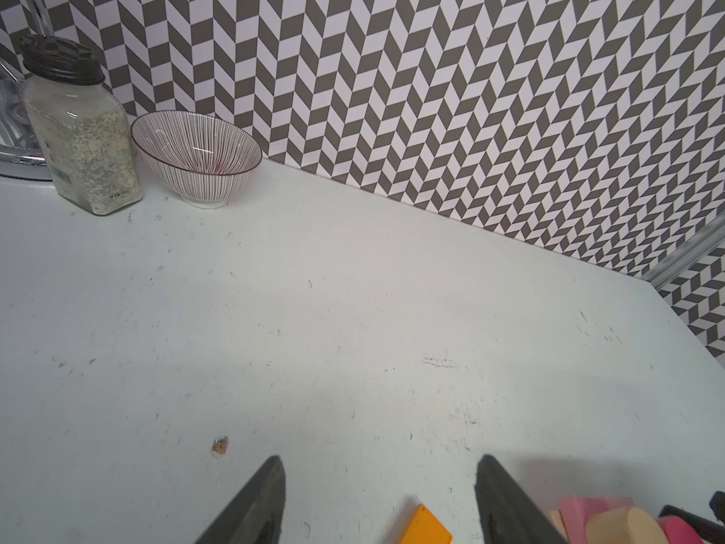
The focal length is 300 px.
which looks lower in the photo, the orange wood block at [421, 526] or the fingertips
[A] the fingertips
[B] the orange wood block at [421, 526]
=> [B] the orange wood block at [421, 526]
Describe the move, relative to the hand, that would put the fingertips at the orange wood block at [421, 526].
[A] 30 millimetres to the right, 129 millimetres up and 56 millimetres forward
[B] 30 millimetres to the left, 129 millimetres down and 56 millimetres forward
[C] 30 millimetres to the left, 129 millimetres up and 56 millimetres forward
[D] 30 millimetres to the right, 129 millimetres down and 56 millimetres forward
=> [D] 30 millimetres to the right, 129 millimetres down and 56 millimetres forward
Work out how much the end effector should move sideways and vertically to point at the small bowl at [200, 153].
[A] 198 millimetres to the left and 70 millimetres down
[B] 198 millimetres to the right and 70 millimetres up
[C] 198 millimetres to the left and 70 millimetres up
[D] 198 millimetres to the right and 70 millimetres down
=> [C] 198 millimetres to the left and 70 millimetres up
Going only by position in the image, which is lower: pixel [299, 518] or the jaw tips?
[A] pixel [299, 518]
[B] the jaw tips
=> [A] pixel [299, 518]
